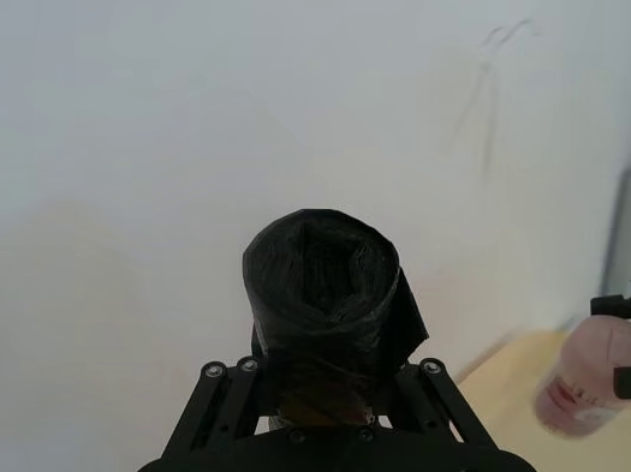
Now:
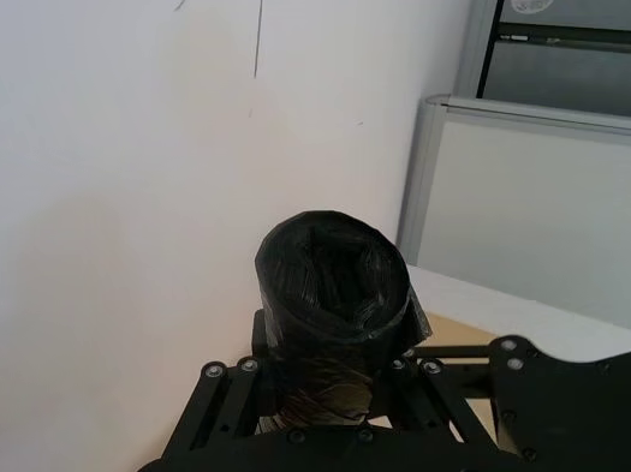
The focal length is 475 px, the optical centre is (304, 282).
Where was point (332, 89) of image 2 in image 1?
[537, 184]
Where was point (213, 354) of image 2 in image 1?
hidden
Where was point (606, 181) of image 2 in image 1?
out of view
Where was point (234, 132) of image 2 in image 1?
[469, 225]
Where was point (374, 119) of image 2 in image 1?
[575, 198]
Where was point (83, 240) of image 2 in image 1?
hidden
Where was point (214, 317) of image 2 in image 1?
[448, 349]
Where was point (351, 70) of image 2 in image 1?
[553, 167]
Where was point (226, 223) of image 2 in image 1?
[460, 284]
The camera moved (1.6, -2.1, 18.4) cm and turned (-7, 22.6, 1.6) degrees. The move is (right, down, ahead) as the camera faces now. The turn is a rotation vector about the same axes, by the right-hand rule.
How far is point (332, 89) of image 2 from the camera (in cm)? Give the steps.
In image 1: (537, 184)
Lens distortion: small
With the camera's turn undone = (537, 184) rotated by (7, -22.6, -1.6) degrees = (334, 131)
Disparity in y = 131 - 89 = 42 px
Pixels from centre = 131 - 282 = -151 px
Depth = (focal length * move down - pixels from centre * move ahead) / disparity = (475 * (-2.1) - (-151) * 18.4) / 42 = (-997.5 - (-2778.4)) / 42 = 1780.9 / 42 = 42.4 cm
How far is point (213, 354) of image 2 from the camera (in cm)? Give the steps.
In image 1: hidden, so can't triangulate
Estimated depth ~ 39.2 cm
